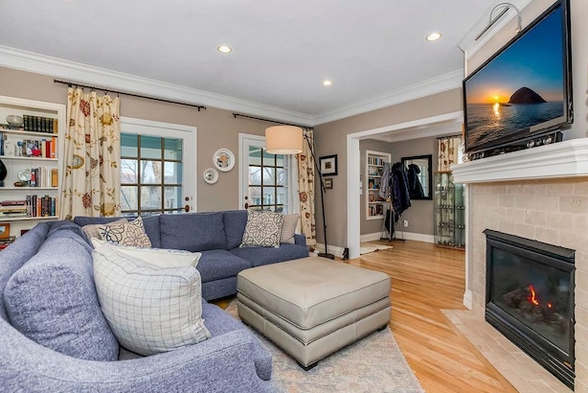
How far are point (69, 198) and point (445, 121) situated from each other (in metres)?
4.35

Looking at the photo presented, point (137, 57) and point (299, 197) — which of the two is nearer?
point (137, 57)

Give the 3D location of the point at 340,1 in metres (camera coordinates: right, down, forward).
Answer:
(0.33, -1.40, 2.05)

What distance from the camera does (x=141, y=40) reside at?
8.44 feet

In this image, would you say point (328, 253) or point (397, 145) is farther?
point (397, 145)

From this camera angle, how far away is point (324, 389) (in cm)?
163

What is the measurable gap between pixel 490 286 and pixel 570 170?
1346 mm

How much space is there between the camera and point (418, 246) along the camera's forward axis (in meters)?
5.59

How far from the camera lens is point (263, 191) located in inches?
188

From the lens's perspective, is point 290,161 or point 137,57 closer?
point 137,57

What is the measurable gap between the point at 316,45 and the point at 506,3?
56.8 inches

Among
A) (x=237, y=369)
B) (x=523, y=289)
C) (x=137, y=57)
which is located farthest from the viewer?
(x=137, y=57)

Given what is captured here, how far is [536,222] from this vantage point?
187 centimetres

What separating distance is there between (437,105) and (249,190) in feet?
9.40

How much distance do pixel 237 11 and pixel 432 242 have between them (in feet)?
18.2

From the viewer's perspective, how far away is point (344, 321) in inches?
75.6

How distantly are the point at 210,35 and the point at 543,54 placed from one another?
93.6 inches

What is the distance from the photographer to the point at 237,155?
4.36 metres

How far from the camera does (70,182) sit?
3.04 m

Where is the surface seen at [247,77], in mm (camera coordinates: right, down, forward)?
(-553, -1420, 3419)

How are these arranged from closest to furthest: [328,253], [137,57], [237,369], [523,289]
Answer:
[237,369]
[523,289]
[137,57]
[328,253]

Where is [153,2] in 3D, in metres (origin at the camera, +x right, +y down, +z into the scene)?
(-1.00, -1.39, 2.05)

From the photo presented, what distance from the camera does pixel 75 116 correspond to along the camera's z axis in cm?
307
